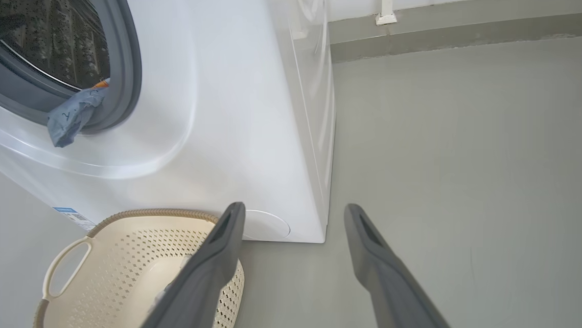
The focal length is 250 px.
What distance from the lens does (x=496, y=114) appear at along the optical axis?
581 mm

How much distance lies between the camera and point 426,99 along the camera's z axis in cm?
67.6

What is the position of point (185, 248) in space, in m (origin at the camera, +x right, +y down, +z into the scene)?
(-0.208, 0.168, 0.488)

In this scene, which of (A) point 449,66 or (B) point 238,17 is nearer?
(B) point 238,17

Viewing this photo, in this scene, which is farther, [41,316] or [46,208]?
[46,208]

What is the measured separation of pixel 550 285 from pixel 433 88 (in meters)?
0.530

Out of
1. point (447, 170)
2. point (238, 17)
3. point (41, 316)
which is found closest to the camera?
point (238, 17)

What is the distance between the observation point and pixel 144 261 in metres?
0.509

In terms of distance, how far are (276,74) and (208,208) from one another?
26.8cm

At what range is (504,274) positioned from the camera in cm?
36.5

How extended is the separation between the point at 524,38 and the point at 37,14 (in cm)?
124.8

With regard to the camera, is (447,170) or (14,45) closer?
(14,45)

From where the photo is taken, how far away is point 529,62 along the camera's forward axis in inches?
26.86

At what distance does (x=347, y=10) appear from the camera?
3.116 ft

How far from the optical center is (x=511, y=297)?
343 millimetres

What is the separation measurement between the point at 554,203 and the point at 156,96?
634 millimetres

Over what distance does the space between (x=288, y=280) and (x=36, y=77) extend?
0.524 meters

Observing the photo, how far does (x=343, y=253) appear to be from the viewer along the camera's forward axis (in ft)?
1.449

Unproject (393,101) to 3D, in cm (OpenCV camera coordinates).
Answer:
(28.7, -17.5, 70.1)

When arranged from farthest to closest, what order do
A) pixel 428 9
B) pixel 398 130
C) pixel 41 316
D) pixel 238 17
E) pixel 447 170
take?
pixel 428 9 > pixel 398 130 > pixel 447 170 > pixel 41 316 > pixel 238 17

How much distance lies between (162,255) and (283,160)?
1.285ft

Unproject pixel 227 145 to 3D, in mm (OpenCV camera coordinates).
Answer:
(-73, -21, 292)

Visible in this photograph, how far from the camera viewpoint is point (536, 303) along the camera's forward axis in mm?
330
